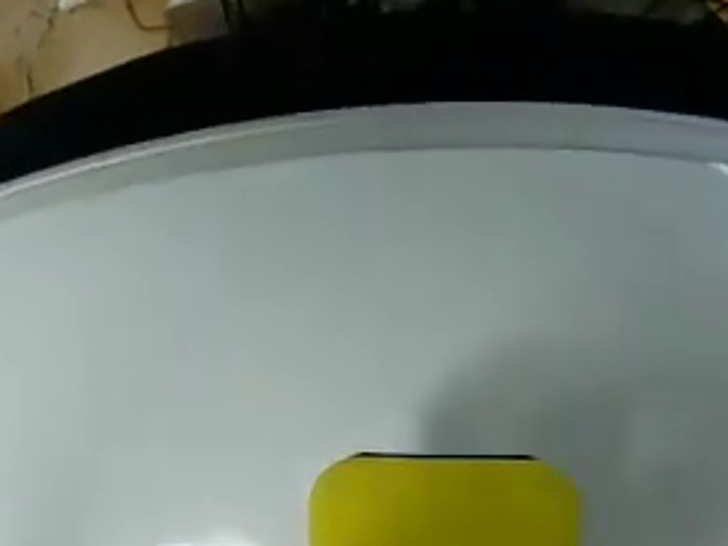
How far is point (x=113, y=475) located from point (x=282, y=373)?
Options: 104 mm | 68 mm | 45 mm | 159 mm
68 mm
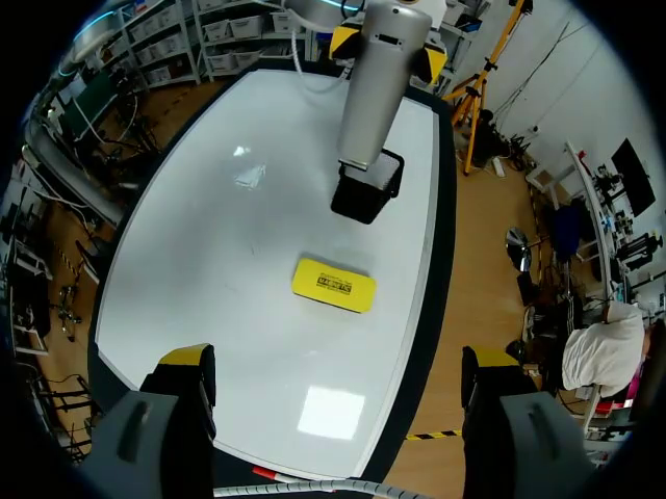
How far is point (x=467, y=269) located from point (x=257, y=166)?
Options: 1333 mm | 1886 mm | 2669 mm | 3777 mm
1333 mm
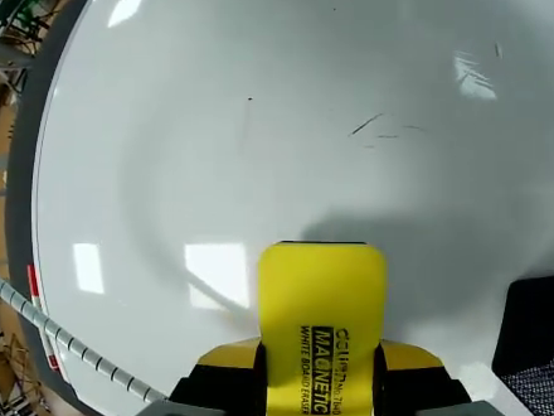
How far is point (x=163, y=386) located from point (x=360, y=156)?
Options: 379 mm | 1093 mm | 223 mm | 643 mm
223 mm
